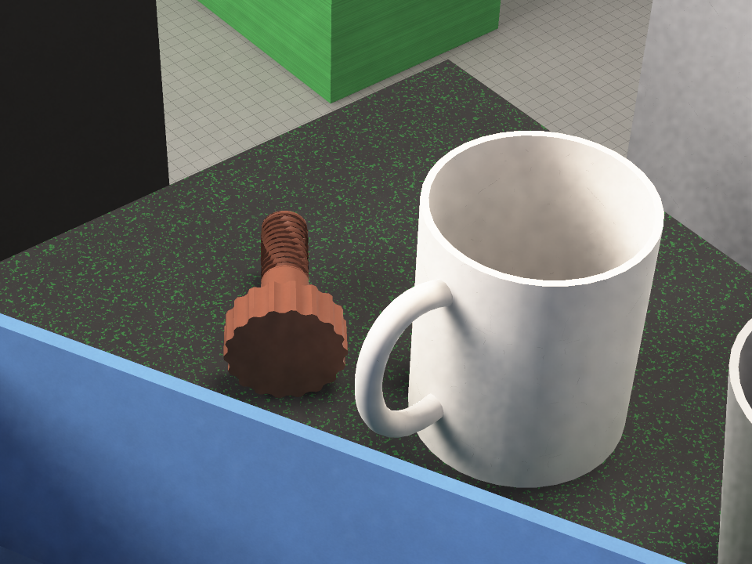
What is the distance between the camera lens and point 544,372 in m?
0.57

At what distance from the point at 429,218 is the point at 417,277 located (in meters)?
0.03

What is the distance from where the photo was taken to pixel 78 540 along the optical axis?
559mm

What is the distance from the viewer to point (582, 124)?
208.6 centimetres

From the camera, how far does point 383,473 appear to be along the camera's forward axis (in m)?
0.46

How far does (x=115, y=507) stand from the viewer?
1.759 feet

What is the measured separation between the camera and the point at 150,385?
1.595ft

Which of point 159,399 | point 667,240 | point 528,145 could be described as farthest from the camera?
point 667,240

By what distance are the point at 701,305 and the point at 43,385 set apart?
0.30 metres

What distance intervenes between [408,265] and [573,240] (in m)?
0.10

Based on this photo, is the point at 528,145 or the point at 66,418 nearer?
the point at 66,418

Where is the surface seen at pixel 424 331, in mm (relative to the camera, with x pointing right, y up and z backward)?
(18, -18, -597)

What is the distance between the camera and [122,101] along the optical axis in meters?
1.11

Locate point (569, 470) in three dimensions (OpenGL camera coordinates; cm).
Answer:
(7.3, -7.1, -61.4)

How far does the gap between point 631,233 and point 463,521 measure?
7.18 inches

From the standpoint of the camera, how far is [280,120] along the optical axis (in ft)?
6.81

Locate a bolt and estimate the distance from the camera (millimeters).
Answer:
(285, 319), 618 millimeters

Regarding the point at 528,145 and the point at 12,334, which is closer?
the point at 12,334
